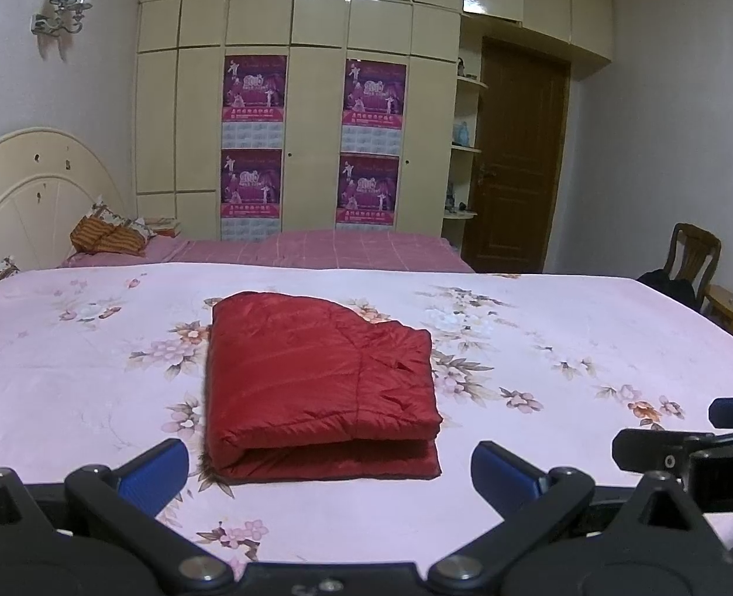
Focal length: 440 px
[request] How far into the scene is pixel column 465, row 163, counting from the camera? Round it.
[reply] 131 inches
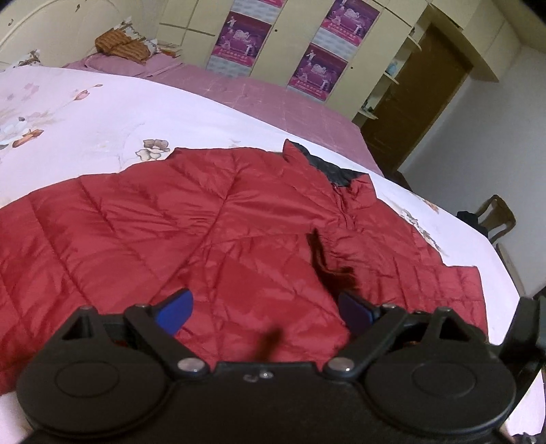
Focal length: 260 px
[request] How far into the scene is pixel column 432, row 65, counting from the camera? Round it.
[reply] 81 inches
